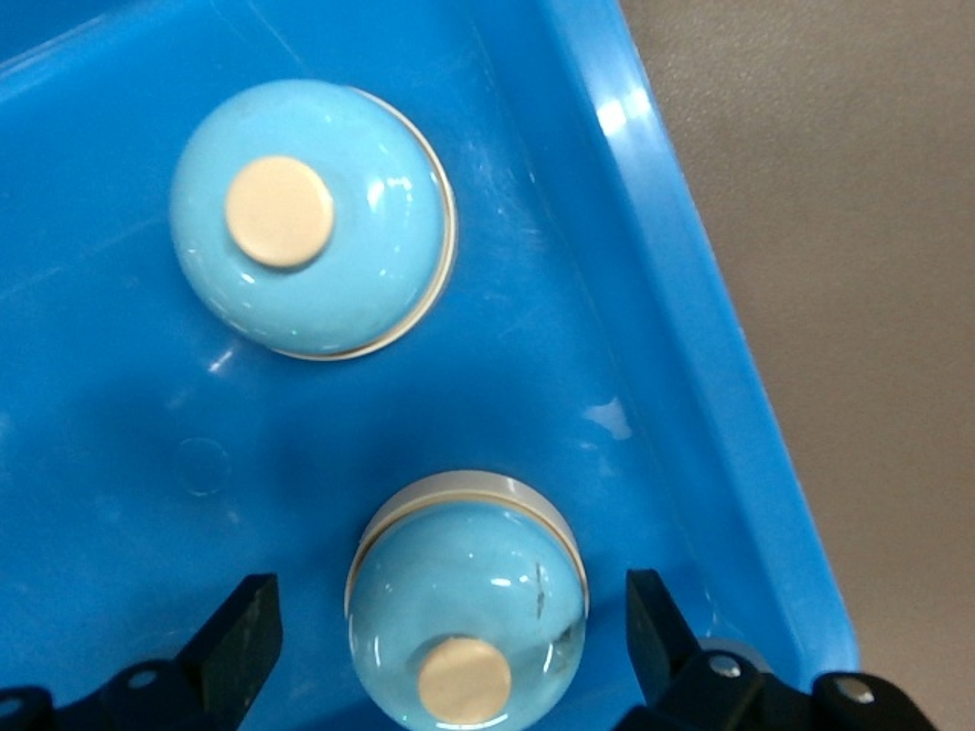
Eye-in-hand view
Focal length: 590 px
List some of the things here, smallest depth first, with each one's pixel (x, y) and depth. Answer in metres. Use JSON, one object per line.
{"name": "light blue ceramic bowl", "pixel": [386, 259], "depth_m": 0.120}
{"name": "light blue ceramic bowl", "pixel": [468, 612], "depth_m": 0.127}
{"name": "blue plastic tray", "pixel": [584, 346], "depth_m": 0.155}

